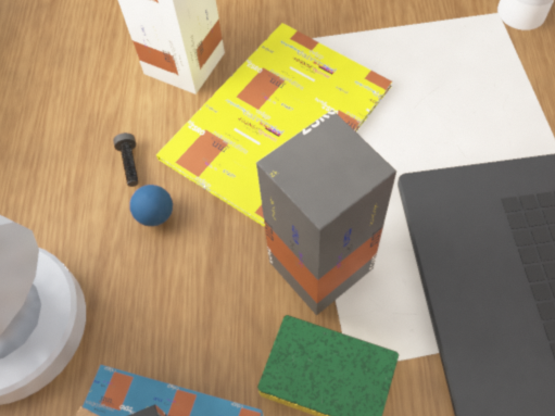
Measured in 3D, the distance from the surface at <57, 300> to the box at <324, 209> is 28.4 centimetres.
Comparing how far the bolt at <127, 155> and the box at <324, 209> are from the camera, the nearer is the box.
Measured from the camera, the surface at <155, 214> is 62.4 centimetres away.
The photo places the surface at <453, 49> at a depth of 74.4 centimetres.
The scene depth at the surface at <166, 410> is 52.5 centimetres.
